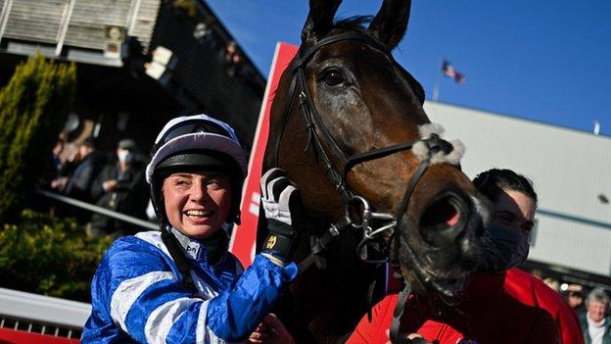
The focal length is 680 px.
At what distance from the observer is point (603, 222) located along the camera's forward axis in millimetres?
23297

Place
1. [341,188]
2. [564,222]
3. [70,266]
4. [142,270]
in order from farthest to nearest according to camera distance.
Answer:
[564,222] → [70,266] → [341,188] → [142,270]

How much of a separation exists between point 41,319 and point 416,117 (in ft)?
7.36

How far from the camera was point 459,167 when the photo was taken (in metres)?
2.13

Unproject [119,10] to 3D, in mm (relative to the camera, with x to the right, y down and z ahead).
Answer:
(-4112, -3580, 15055)

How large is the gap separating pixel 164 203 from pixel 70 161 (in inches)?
351

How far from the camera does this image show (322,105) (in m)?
2.59

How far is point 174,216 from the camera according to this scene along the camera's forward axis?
7.78 ft

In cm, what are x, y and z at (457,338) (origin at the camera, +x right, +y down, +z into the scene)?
(52, 57, 234)

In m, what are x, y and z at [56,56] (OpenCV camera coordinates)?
(-5.52, -2.56, 15.05)

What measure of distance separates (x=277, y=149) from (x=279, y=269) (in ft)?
2.84

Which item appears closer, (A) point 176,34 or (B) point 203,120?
(B) point 203,120

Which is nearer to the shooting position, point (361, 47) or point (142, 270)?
point (142, 270)

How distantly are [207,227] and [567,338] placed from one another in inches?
102

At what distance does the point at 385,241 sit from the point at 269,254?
392 mm

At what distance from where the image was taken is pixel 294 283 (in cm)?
286

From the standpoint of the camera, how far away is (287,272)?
209cm

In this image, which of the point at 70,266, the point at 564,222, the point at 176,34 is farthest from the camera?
the point at 564,222

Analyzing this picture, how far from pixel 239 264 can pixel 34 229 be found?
5.35 m

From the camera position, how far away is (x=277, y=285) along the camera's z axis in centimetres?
201

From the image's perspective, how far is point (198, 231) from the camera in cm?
233

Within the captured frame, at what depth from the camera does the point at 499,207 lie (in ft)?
8.59

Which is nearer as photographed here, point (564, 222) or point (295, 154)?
point (295, 154)
